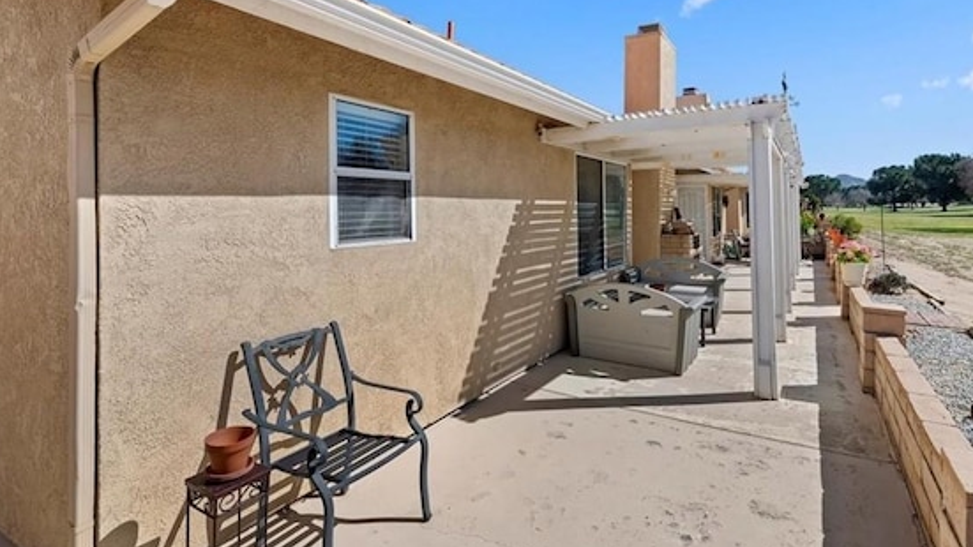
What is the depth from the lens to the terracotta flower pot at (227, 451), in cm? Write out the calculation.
Edge pixels: (230, 425), (230, 477)
Real size across the line of sight ≈ 30.8 cm
Apparent size = 477 − 425 = 52 px
Focal length ≈ 510 px
Depth = focal length × real size ÷ apparent size = 510 × 30.8 ÷ 52 = 302.1 cm
